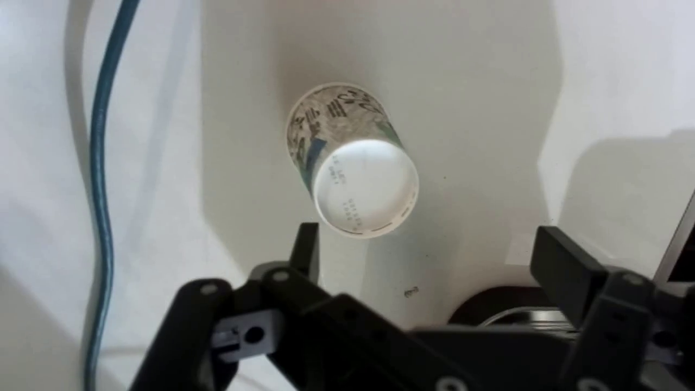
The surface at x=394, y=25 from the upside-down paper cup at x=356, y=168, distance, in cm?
14.9 cm.
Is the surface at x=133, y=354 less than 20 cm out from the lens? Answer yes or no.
No.
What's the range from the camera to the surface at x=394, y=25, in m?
0.300 m.
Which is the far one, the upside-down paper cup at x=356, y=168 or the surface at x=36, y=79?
The surface at x=36, y=79.
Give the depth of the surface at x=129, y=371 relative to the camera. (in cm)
38.3 cm.
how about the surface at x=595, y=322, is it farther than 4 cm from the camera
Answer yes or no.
Yes.
